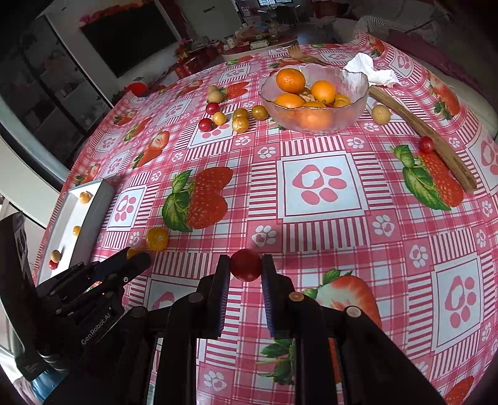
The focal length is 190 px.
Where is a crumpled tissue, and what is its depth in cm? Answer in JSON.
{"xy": [370, 73], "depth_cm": 17.7}
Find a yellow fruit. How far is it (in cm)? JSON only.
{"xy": [381, 114], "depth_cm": 15.2}
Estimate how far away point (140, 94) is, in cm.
163.1
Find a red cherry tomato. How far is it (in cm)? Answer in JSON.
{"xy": [245, 265], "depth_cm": 10.9}
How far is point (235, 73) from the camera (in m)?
0.366
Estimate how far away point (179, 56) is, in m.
2.422
